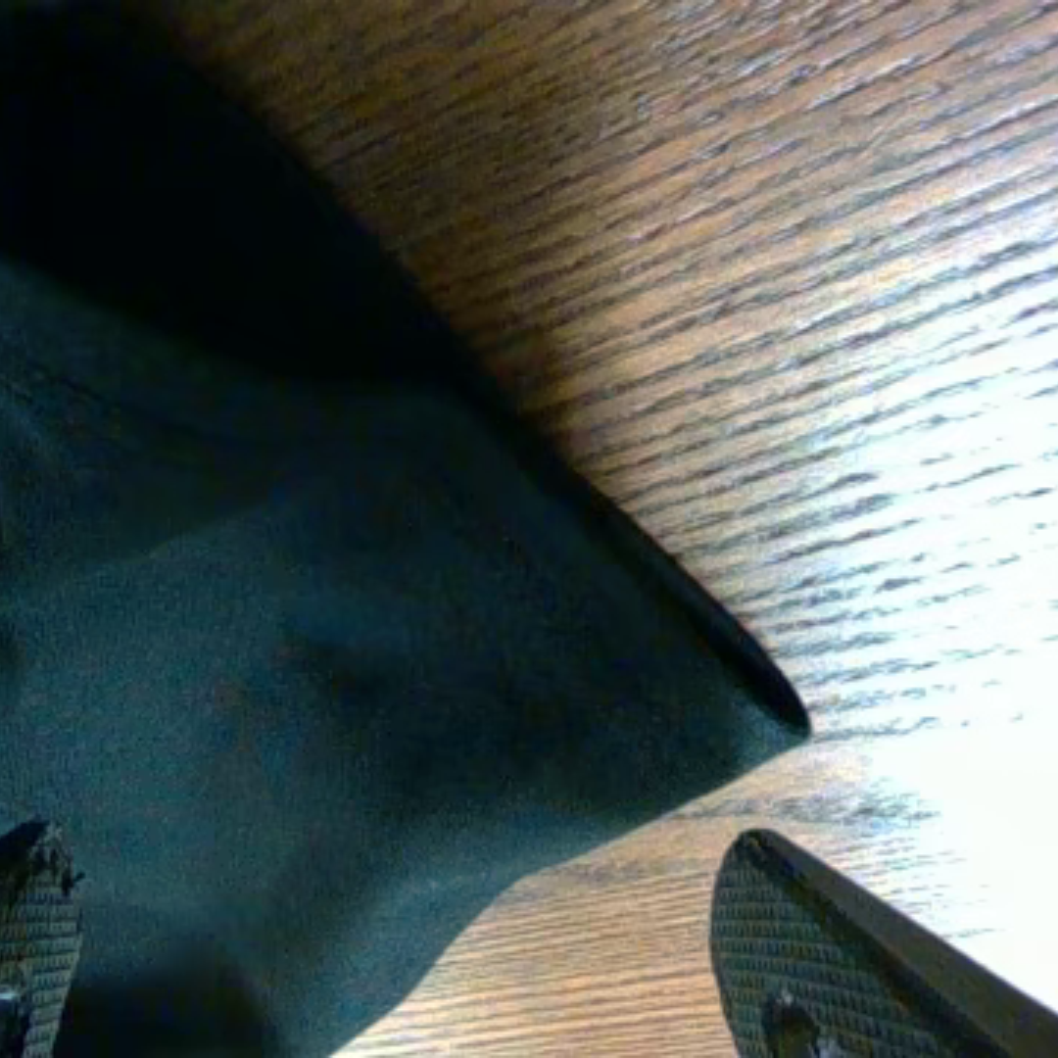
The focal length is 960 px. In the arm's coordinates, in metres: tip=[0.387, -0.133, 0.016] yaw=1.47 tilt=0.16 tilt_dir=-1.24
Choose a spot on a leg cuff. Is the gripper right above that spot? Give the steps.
Leg cuff: at (642, 662)
Where the gripper would land: (418, 741)
Offset right in the image ≈ 0.025 m
Offset up in the image ≈ 0.014 m
Image right, in the arm's axes = (cos(yaw), sin(yaw)) = (cos(1.47), sin(1.47)) = (0.101, 0.995)
Image up, in the arm's axes = (-sin(yaw), cos(yaw)) = (-0.995, 0.101)
Move = offset right × image right + offset up × image up = 0.025 × (0.101, 0.995) + 0.014 × (-0.995, 0.101) = (-0.011, 0.026) m
Target = tip + move = (0.387, -0.133) + (-0.011, 0.026) = (0.376, -0.107) m
Distance to move = √((-0.011)² + 0.026²) = 0.028 m
Lined up (within 0.02 m)? 0.028 ≥ 0.02, so no
